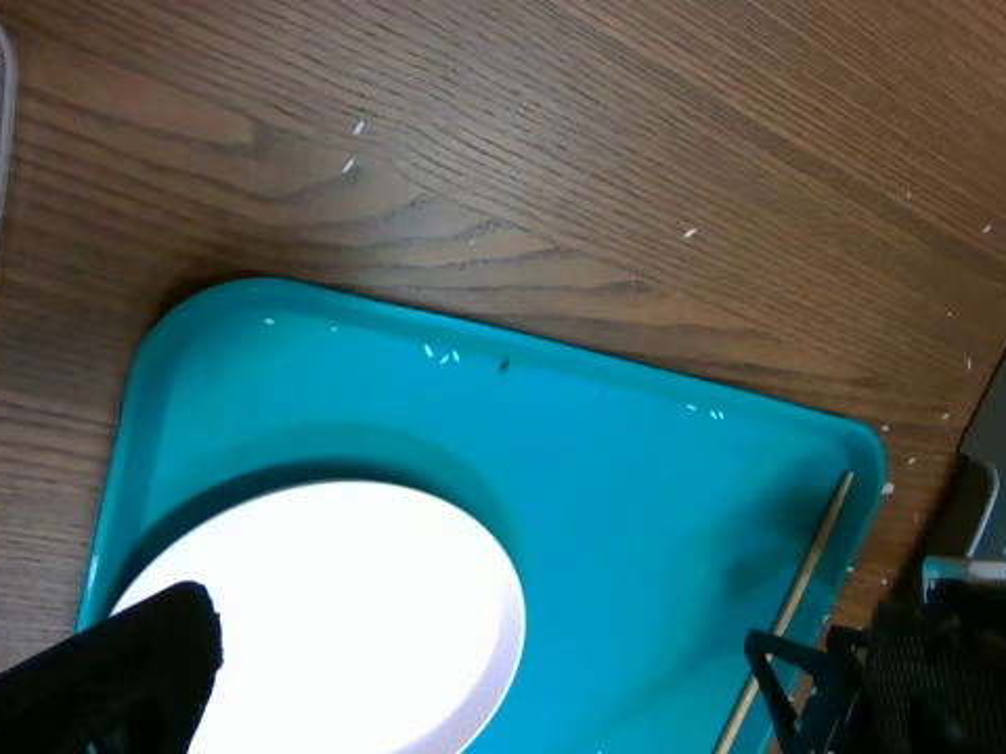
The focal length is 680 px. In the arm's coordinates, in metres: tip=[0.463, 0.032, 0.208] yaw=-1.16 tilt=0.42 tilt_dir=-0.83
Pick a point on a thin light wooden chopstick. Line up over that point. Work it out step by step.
Thin light wooden chopstick: pixel (843, 489)
Going straight down, the gripper lands at: (346, 314)
Offset right in the image ≈ 0.290 m
Offset up in the image ≈ -0.136 m
Image right, in the arm's axes = (cos(yaw), sin(yaw)) = (cos(-1.16), sin(-1.16)) = (0.399, -0.917)
Image up, in the arm's axes = (-sin(yaw), cos(yaw)) = (0.917, 0.399)
Move = offset right × image right + offset up × image up = 0.290 × (0.399, -0.917) + (-0.136) × (0.917, 0.399) = (-0.009, -0.320) m
New position = tip + move = (0.463, 0.032) + (-0.009, -0.320) = (0.454, -0.288) m
Distance to move = √((-0.009)² + (-0.320)²) = 0.320 m
Lined up already (within 0.02 m)? 0.320 ≥ 0.02, so no
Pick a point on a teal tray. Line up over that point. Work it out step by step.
Teal tray: pixel (648, 478)
Going straight down, the gripper lands at: (346, 314)
Offset right in the image ≈ 0.149 m
Offset up in the image ≈ -0.103 m
Image right, in the arm's axes = (cos(yaw), sin(yaw)) = (cos(-1.16), sin(-1.16)) = (0.399, -0.917)
Image up, in the arm's axes = (-sin(yaw), cos(yaw)) = (0.917, 0.399)
Move = offset right × image right + offset up × image up = 0.149 × (0.399, -0.917) + (-0.103) × (0.917, 0.399) = (-0.035, -0.178) m
New position = tip + move = (0.463, 0.032) + (-0.035, -0.178) = (0.428, -0.146) m
Distance to move = √((-0.035)² + (-0.178)²) = 0.181 m
Lined up already (within 0.02 m)? 0.181 ≥ 0.02, so no
